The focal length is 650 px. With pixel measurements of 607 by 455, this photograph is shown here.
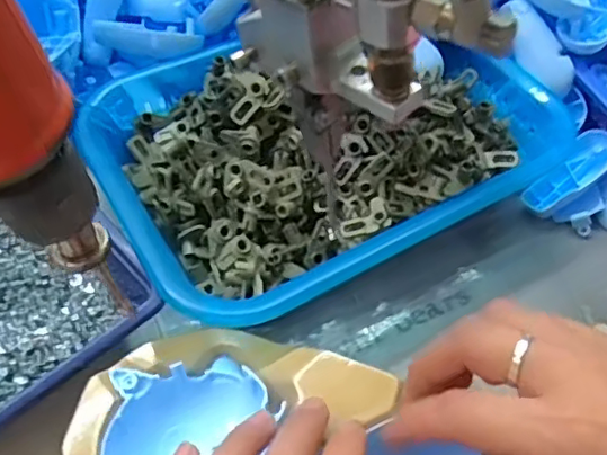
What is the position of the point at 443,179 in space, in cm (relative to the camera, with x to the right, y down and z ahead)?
(7.6, -2.6, 35.0)

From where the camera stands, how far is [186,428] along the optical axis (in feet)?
0.96

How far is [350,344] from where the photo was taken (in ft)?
1.16

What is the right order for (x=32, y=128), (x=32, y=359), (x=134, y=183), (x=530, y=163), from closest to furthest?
(x=32, y=128) < (x=32, y=359) < (x=134, y=183) < (x=530, y=163)

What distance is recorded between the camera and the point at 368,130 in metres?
0.36

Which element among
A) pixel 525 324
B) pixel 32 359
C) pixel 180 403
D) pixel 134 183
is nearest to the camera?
pixel 525 324

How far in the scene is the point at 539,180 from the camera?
40.7 cm

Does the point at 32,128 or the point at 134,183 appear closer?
the point at 32,128

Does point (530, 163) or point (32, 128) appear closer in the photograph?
point (32, 128)

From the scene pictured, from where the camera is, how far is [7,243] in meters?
0.36

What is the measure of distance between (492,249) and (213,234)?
169 millimetres

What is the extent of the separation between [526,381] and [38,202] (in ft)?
0.55

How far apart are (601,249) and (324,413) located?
0.751 ft

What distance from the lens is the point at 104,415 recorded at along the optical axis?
0.912 feet

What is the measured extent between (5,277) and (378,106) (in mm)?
258

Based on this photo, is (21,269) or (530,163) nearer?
(21,269)

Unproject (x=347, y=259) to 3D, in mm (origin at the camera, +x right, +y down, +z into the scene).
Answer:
(23, 17, 338)

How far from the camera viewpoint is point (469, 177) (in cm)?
34.5

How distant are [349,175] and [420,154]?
41mm

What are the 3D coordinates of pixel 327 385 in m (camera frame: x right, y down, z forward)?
(0.010, 0.069, 0.283)

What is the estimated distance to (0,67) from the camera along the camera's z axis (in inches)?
4.72

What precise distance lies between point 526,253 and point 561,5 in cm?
15.4

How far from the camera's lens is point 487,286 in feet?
1.23
